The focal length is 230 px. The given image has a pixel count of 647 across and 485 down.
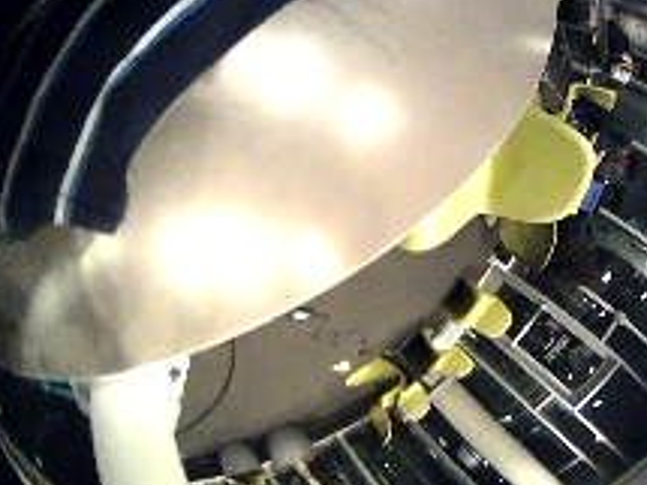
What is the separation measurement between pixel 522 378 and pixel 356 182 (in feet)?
19.066

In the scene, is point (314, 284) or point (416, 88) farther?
point (314, 284)

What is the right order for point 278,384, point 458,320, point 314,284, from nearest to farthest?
point 314,284 → point 278,384 → point 458,320

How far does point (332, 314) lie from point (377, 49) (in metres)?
1.507

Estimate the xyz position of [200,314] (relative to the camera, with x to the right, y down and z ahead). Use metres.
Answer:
(-0.068, 0.038, 0.113)

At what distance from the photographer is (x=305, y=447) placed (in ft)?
7.066

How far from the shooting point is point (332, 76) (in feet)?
0.278

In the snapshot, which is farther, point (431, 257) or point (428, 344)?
point (428, 344)

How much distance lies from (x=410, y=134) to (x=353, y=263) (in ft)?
0.298

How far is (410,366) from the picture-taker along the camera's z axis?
90.56 inches

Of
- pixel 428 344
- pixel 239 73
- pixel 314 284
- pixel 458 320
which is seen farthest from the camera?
pixel 428 344

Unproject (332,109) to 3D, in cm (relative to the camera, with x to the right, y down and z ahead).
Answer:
(0.3, -5.9, 9.3)

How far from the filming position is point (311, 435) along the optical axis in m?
2.684

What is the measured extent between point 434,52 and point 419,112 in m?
0.039

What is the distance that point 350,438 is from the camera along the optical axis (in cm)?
310.8

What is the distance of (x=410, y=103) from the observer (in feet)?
0.355

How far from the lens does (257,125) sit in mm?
83

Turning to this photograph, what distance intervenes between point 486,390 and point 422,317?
3.399 metres

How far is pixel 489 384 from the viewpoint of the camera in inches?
137.35

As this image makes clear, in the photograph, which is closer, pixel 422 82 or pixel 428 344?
pixel 422 82

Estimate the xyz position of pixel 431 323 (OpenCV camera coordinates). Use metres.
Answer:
(1.413, 1.088, 2.665)

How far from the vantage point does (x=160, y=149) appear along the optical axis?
0.071 metres

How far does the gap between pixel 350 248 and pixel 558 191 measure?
914 mm
